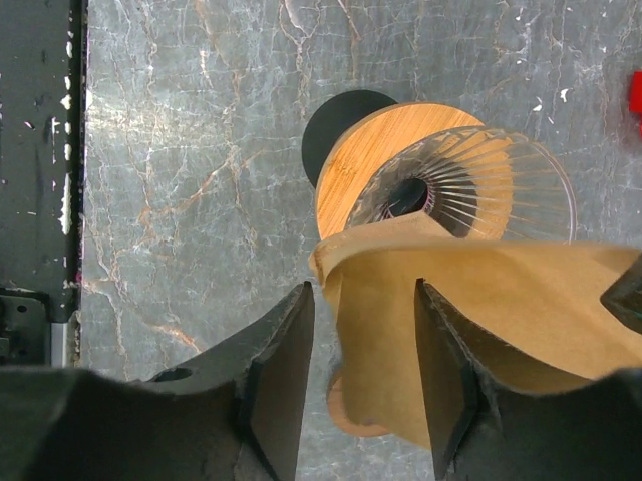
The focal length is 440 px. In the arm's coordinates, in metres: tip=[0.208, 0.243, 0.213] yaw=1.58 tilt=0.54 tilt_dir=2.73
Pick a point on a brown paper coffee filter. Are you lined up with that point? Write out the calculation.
Brown paper coffee filter: pixel (525, 288)
Spot straight below the gripper: (333, 227)
Error right in the picture ≈ 0.062 m
Error up in the picture ≈ -0.006 m
Picture right, in the arm's axes = (cos(yaw), sin(yaw)) = (cos(1.58), sin(1.58)) = (-0.009, 1.000)
Picture up, in the arm's axes = (-sin(yaw), cos(yaw)) = (-1.000, -0.009)
Move = error right × picture right + error up × picture up = 0.062 × (-0.009, 1.000) + (-0.006) × (-1.000, -0.009) = (0.005, 0.062) m
New position = tip + move = (0.208, 0.243) + (0.005, 0.062) = (0.213, 0.305) m
Distance to move = √(0.005² + 0.062²) = 0.062 m
Lined up (within 0.02 m)? 0.062 ≥ 0.02, so no
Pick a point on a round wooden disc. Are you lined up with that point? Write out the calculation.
Round wooden disc: pixel (403, 122)
Spot straight below the gripper: (333, 227)
Error right in the picture ≈ 0.033 m
Error up in the picture ≈ 0.048 m
Picture right, in the arm's axes = (cos(yaw), sin(yaw)) = (cos(1.58), sin(1.58)) = (-0.009, 1.000)
Picture up, in the arm's axes = (-sin(yaw), cos(yaw)) = (-1.000, -0.009)
Move = error right × picture right + error up × picture up = 0.033 × (-0.009, 1.000) + 0.048 × (-1.000, -0.009) = (-0.048, 0.033) m
New position = tip + move = (0.208, 0.243) + (-0.048, 0.033) = (0.160, 0.276) m
Distance to move = √((-0.048)² + 0.033²) = 0.058 m
Lined up (within 0.02 m)? 0.058 ≥ 0.02, so no
